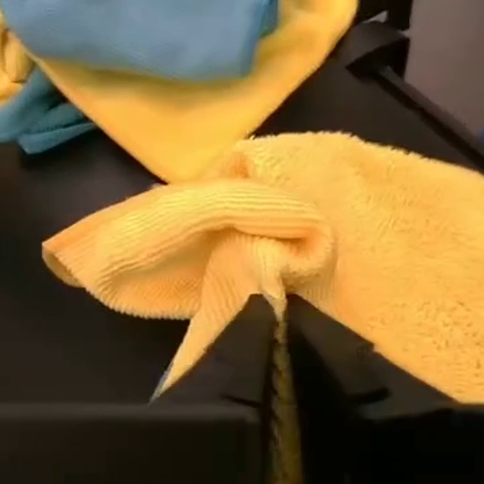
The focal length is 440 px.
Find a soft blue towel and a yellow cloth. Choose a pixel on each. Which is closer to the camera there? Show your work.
Soft blue towel: at (174, 37), depth ~ 22.6 cm
Yellow cloth: at (376, 199), depth ~ 14.9 cm
Comparison: 14.9 < 22.6
Closer to the camera: yellow cloth
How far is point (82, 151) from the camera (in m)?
0.259
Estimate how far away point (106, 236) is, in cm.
13.8
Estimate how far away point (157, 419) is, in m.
0.035
